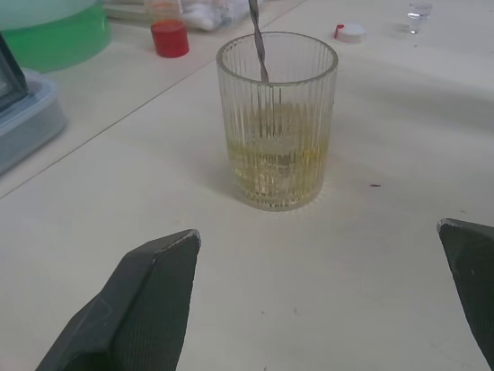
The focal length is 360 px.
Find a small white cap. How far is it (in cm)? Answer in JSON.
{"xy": [350, 32], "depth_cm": 41.9}
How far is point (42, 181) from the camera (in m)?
0.257
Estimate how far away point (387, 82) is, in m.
0.356
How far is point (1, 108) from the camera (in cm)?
25.6
